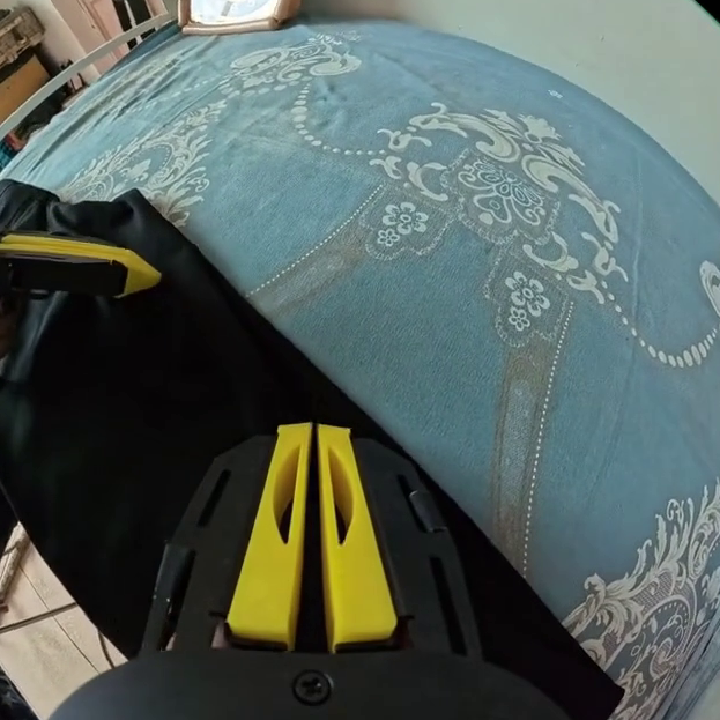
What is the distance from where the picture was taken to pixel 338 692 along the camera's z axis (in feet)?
0.107

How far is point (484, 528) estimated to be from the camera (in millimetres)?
167

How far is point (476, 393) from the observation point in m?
0.198

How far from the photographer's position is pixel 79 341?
198 mm

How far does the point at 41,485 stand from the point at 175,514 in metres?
0.126

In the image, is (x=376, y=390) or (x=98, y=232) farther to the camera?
(x=98, y=232)

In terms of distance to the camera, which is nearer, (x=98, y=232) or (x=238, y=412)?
(x=238, y=412)

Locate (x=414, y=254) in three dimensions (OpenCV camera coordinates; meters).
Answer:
(0.040, -0.078, 0.237)

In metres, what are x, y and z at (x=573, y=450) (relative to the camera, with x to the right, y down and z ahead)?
(0.144, 0.051, 0.186)

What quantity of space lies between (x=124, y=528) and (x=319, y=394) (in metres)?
0.154

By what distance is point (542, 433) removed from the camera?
19.0 cm

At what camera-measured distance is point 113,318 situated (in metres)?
0.207

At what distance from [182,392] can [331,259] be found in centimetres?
13.9

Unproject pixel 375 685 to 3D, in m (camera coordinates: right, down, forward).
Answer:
(0.005, 0.051, 0.034)

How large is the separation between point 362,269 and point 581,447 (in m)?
0.192

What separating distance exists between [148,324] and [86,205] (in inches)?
8.26

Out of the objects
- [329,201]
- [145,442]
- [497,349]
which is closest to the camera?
[145,442]

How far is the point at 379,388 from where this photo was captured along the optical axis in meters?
0.197

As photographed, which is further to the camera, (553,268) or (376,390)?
(553,268)

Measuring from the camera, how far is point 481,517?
16.9 cm

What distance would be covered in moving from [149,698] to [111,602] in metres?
0.189

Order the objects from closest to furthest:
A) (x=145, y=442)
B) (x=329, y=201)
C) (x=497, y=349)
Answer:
(x=145, y=442), (x=497, y=349), (x=329, y=201)

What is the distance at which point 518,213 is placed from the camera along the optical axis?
26.2 centimetres
